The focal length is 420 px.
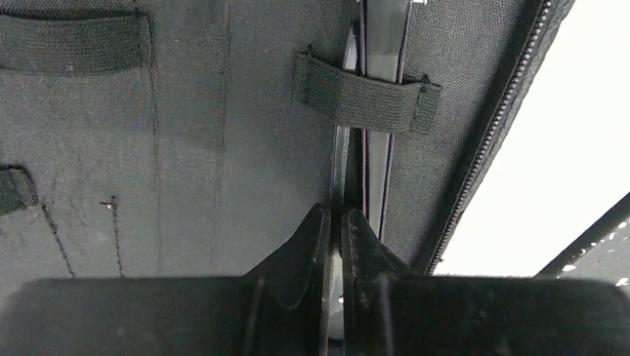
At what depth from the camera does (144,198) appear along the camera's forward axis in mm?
156

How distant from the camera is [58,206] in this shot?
0.156 m

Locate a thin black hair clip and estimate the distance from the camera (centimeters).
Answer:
(387, 17), 11.0 centimeters

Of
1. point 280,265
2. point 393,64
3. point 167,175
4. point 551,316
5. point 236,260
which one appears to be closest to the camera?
point 551,316

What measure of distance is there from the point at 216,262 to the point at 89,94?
84 millimetres

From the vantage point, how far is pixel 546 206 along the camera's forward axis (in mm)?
166

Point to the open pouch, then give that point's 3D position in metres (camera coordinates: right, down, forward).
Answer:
[220, 124], at (-0.030, -0.017, 0.137)

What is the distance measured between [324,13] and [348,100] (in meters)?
0.025

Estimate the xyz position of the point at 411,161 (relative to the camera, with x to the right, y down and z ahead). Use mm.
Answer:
(35, -6, 149)

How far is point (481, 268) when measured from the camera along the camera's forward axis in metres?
0.191

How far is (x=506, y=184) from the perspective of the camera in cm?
16.0

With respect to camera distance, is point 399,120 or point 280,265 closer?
point 280,265

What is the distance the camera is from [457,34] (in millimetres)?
119

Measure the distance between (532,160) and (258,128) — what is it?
10.1cm

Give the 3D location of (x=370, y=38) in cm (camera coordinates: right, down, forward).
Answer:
(1.6, -3.9, 11.5)

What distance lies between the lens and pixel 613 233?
6.78 inches

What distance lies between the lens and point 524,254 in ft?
0.603

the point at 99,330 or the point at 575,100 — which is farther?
the point at 575,100
